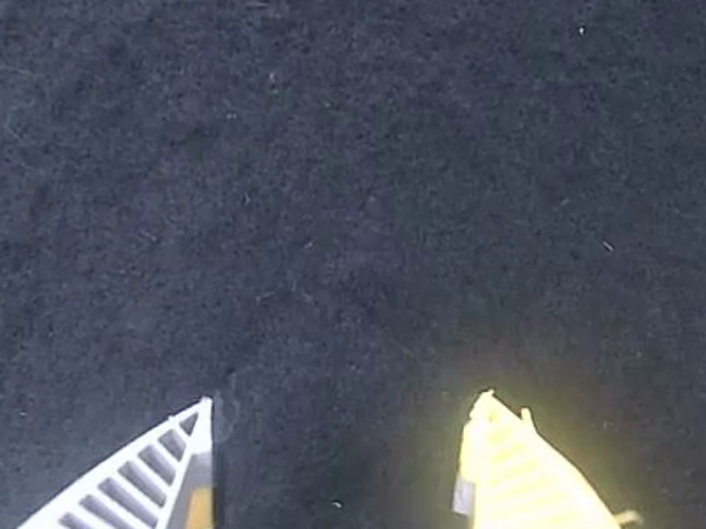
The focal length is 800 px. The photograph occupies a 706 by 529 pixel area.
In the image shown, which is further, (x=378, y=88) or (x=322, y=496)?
(x=378, y=88)

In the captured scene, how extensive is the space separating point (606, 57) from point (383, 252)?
8.6 centimetres

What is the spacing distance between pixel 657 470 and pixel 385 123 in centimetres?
10.3

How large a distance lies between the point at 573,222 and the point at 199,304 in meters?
0.094

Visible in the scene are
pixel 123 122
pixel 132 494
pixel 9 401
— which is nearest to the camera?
pixel 132 494

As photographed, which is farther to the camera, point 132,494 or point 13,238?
point 13,238

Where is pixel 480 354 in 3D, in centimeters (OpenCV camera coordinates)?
(2.9, 2.1, 18.5)

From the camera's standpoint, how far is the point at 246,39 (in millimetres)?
206

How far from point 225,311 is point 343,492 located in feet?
0.156

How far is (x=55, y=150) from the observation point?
185mm

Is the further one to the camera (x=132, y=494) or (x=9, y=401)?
(x=9, y=401)

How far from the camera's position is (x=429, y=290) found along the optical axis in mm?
189

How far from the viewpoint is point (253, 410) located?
171 millimetres

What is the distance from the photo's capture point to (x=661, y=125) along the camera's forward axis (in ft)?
0.714

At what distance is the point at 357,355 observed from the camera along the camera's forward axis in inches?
7.08

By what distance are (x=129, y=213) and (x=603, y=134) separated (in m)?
0.122

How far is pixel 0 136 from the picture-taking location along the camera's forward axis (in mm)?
184

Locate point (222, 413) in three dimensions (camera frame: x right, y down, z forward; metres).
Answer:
(-0.028, 0.032, 0.170)

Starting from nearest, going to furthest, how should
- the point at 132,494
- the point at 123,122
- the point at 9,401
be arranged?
the point at 132,494 < the point at 9,401 < the point at 123,122

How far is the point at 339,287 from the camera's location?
0.608 ft

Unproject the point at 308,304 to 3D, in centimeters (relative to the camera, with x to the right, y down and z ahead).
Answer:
(-1.0, 0.9, 18.2)

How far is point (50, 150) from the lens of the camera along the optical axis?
7.27 inches
